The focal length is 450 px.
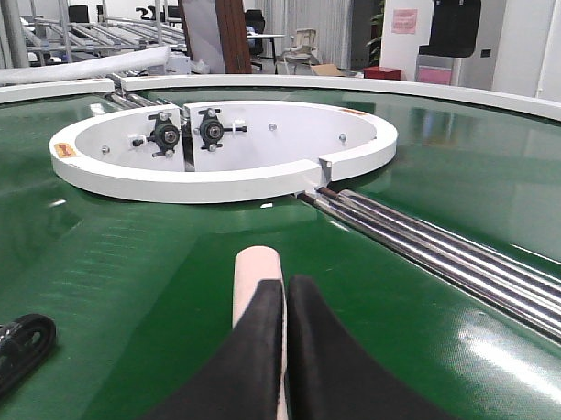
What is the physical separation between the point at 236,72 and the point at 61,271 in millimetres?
1736

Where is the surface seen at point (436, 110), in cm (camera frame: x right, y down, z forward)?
(43.8, -28.0, 126.9)

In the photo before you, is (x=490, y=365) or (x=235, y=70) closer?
(x=490, y=365)

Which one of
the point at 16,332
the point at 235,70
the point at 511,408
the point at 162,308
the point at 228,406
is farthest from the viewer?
the point at 235,70

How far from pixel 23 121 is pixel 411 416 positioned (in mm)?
1237

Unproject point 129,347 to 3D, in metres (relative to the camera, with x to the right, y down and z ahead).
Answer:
(-0.120, 0.109, 0.368)

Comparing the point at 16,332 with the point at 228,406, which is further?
the point at 16,332

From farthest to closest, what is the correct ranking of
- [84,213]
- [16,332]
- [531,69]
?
[531,69] > [84,213] > [16,332]

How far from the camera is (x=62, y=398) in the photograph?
12.66 inches

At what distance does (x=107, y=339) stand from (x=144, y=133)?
2.375 feet

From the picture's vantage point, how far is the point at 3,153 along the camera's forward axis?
848mm

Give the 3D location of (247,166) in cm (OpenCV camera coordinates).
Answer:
(-8.6, -11.2, 117.7)

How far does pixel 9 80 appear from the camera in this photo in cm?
182.3

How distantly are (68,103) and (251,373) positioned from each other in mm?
1416

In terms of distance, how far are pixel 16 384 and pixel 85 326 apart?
70 millimetres

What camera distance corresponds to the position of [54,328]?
0.368 m

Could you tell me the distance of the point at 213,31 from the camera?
6.758 ft

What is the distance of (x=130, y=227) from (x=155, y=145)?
52.4 centimetres

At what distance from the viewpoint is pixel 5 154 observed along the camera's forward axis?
84.2 centimetres

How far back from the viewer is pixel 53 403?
0.317 m

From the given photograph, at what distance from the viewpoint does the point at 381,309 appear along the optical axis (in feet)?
1.357

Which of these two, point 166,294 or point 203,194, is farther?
point 203,194

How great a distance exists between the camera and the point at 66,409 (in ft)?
1.025
